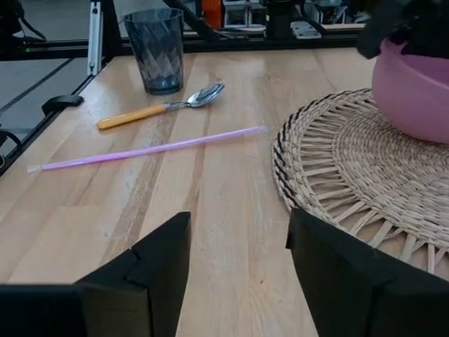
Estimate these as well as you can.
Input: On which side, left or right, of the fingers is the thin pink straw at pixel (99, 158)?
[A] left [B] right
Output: A
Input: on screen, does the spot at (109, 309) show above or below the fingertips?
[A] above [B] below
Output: B
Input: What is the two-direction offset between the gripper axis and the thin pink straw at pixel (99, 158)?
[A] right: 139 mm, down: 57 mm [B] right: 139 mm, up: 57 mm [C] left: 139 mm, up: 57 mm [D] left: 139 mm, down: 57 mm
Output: D
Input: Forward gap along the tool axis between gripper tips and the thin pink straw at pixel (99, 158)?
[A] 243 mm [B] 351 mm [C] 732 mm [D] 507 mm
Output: A
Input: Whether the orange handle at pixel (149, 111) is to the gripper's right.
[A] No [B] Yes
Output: A
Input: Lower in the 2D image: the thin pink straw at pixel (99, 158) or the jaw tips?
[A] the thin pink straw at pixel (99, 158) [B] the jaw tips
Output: B
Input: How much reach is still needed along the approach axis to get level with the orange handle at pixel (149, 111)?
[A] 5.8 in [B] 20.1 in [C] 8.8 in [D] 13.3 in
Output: D
